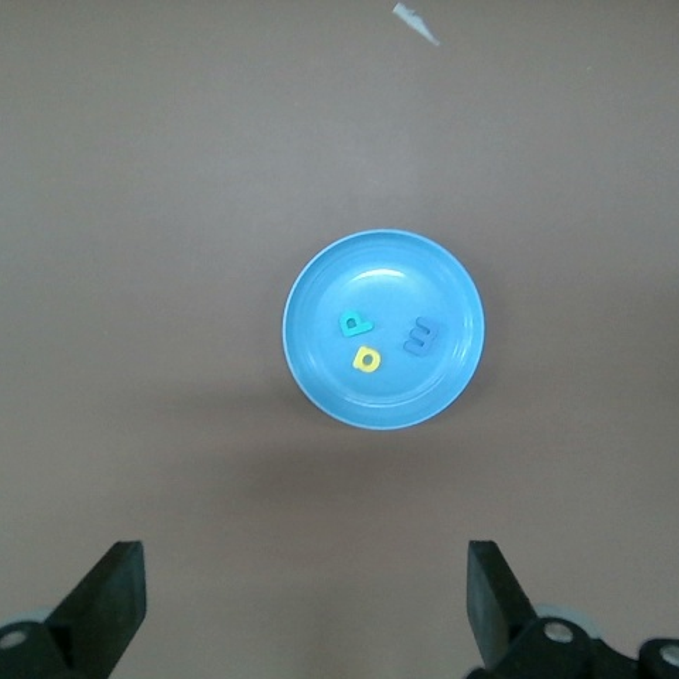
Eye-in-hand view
(1) Left of the end effector or right of it, where's the blue plate at column 384, row 328?
Solution: Right.
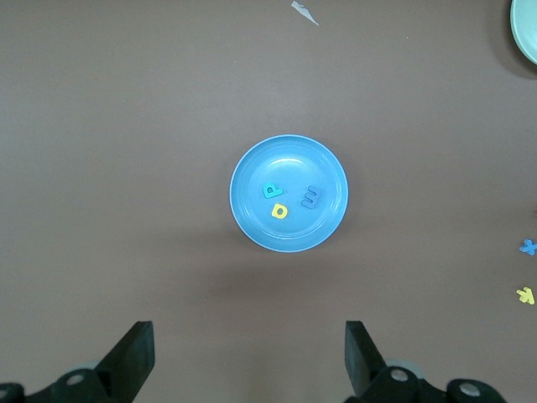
(2) Left of the end effector or right of it, where's the blue plate at column 288, row 188?
Solution: Right.
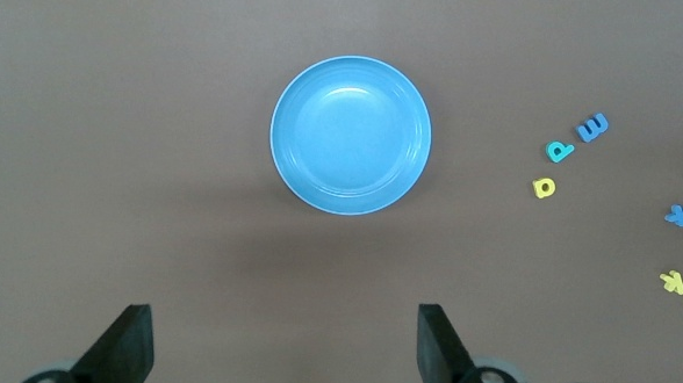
(3) Left of the end effector or right of it, where's the blue plate at column 351, row 122?
Solution: Right.
